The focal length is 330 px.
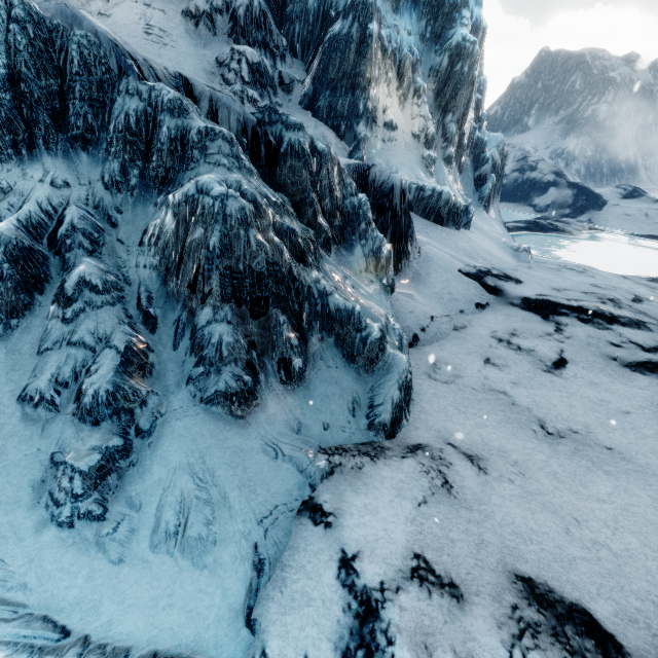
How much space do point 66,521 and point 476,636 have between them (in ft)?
11.9

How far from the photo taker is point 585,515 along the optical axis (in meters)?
4.18

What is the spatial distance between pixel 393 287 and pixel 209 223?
17.1 feet

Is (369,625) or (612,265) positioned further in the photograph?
(612,265)

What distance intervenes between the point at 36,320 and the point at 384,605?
462cm

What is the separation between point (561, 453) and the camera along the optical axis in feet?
16.6

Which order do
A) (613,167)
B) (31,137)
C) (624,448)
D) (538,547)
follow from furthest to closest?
(613,167) > (624,448) > (31,137) > (538,547)

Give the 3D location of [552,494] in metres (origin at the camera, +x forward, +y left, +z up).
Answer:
(4.40, -2.99, -2.21)

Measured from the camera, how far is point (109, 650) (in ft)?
7.86

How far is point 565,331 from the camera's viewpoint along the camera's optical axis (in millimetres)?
8492

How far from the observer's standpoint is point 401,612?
114 inches

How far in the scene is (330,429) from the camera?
4.62 metres

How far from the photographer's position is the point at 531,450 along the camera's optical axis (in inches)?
200

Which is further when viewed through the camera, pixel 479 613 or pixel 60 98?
pixel 60 98

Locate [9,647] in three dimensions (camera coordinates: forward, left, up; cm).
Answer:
(222, 216, -215)

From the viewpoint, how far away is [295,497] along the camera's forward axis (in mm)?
3768

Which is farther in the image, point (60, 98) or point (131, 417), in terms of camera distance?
point (60, 98)

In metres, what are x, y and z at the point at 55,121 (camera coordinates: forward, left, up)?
(4.60, 3.83, 2.90)

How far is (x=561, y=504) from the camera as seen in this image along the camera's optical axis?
4273 millimetres

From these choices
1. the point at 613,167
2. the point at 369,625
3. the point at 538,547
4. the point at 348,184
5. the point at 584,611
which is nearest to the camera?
the point at 369,625

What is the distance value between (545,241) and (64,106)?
29.0m

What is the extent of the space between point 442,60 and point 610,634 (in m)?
21.5

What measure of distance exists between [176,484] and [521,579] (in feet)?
11.8
